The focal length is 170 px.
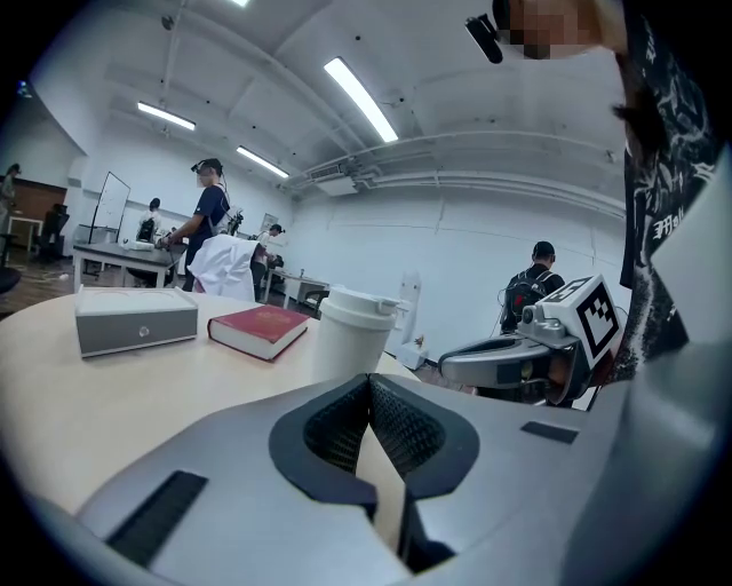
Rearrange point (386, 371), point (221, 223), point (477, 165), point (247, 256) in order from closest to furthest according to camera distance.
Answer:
point (386, 371)
point (247, 256)
point (221, 223)
point (477, 165)

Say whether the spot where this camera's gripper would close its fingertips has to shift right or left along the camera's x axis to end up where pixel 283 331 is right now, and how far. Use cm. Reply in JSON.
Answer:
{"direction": "left", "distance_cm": 20.9}

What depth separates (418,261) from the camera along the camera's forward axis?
287.1 cm

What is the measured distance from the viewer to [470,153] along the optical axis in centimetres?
217.8

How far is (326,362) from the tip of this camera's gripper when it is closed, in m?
0.089

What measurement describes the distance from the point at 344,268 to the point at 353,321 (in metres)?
3.608

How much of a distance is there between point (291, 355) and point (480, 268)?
2779 mm

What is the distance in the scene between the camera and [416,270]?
2862mm

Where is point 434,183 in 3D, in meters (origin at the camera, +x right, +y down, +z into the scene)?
(1.107, -1.759, 2.420)

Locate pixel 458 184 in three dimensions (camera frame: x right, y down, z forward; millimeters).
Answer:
(1433, -1669, 2241)

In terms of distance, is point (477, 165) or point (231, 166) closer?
point (477, 165)

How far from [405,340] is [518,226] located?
2.548 meters

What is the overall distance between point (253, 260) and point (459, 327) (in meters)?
2.657

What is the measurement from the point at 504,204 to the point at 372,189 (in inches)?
106.97

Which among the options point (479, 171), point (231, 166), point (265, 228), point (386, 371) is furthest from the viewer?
point (265, 228)

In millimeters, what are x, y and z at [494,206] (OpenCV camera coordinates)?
(2110, -1406, 2272)

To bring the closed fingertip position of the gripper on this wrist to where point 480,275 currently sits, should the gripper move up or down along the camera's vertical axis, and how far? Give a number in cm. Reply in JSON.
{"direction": "up", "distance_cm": 31.2}

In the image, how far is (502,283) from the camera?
84.06 inches

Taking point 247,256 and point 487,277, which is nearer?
point 247,256

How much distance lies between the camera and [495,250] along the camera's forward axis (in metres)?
2.226

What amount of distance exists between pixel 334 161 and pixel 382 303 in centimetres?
388.1

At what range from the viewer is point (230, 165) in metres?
3.135

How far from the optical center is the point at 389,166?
3.042 m

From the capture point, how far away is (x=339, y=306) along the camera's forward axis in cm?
17.3

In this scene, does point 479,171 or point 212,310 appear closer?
point 212,310

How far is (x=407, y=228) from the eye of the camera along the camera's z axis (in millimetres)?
3047

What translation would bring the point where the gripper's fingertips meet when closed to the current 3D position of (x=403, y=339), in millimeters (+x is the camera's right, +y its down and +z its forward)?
(567, 665, 2448)
